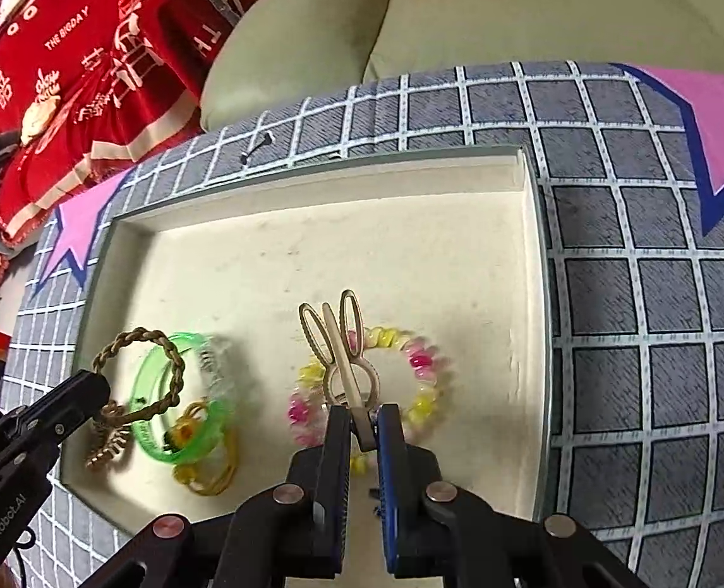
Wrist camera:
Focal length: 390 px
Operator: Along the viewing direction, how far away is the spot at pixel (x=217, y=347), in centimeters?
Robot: 20.9 centimeters
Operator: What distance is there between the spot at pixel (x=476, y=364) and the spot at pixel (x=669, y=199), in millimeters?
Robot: 139 millimeters
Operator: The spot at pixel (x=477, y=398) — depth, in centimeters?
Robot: 15.4 centimeters
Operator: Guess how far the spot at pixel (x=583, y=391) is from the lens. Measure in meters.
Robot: 0.142 meters
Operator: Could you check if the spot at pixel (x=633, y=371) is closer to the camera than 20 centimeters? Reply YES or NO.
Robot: YES
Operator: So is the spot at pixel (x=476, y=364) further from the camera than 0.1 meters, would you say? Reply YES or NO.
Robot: YES
